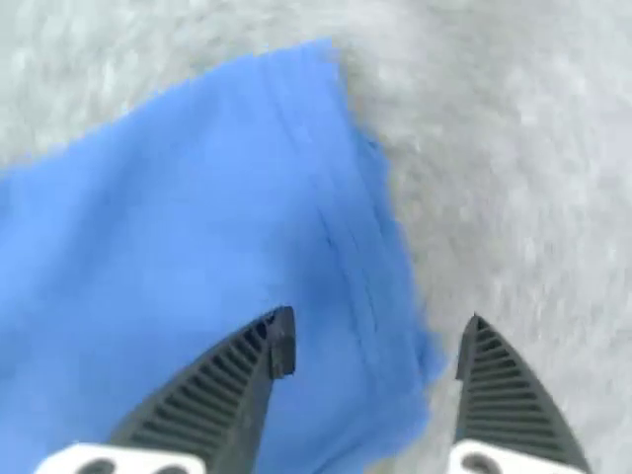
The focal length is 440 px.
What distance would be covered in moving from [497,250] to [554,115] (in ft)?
0.210

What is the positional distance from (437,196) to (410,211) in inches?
0.53

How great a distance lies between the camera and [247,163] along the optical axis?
0.542ft

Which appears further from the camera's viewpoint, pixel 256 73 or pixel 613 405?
pixel 613 405

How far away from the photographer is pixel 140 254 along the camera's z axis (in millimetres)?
157

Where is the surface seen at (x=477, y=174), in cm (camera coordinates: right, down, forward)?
(6.4, -2.7, 18.8)

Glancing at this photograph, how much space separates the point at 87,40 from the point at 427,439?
7.90 inches

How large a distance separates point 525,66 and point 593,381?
5.72 inches

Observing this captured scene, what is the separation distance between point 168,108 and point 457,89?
0.374ft

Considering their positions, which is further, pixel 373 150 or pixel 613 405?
pixel 613 405

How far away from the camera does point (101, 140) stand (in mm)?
154

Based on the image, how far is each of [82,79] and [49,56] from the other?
0.041 feet

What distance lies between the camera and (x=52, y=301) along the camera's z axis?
0.142 m

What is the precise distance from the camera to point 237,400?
0.305ft

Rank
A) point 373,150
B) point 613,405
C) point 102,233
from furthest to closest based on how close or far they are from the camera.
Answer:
1. point 613,405
2. point 373,150
3. point 102,233

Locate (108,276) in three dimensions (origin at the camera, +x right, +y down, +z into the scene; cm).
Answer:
(-7.2, 1.3, 14.9)

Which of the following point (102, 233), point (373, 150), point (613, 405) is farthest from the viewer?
point (613, 405)

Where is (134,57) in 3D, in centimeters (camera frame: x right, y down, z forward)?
(-6.7, -6.3, 15.6)

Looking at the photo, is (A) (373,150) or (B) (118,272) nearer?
(B) (118,272)

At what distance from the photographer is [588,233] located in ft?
0.666

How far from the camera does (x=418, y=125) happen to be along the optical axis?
181 mm

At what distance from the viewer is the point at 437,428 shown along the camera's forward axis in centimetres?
19.0

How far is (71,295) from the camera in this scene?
0.473 ft
